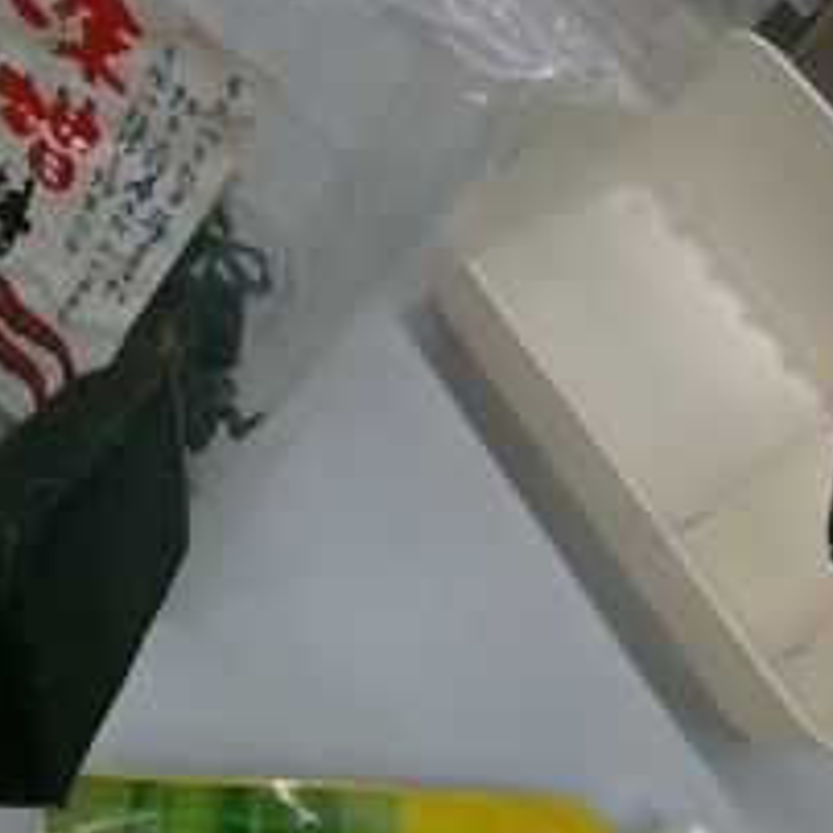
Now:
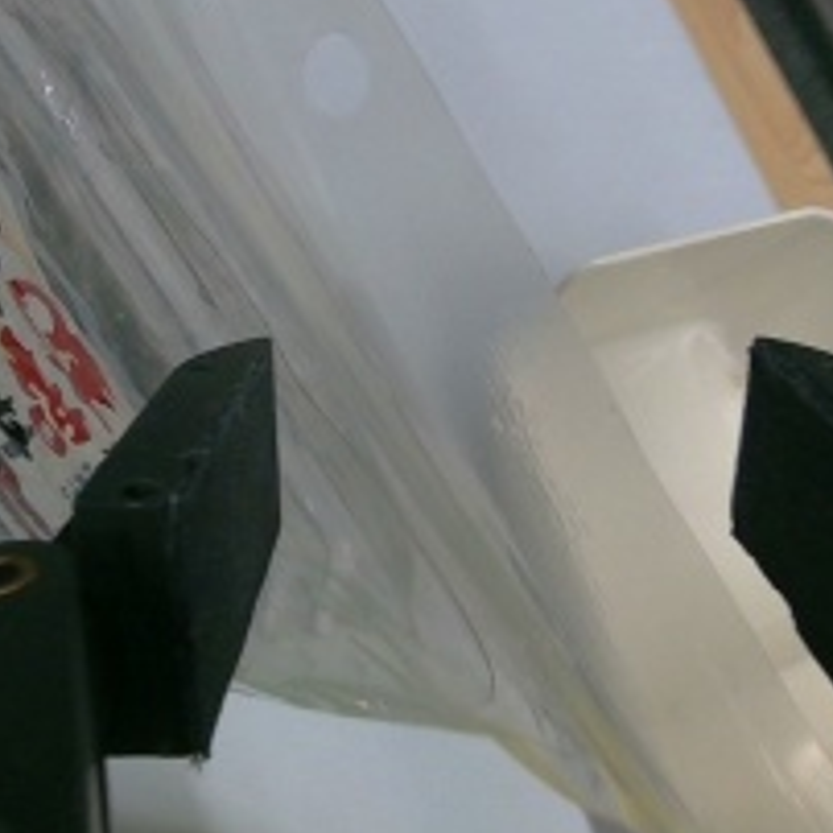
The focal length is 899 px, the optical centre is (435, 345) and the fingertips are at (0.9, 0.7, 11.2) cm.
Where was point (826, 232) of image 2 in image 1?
[756, 65]
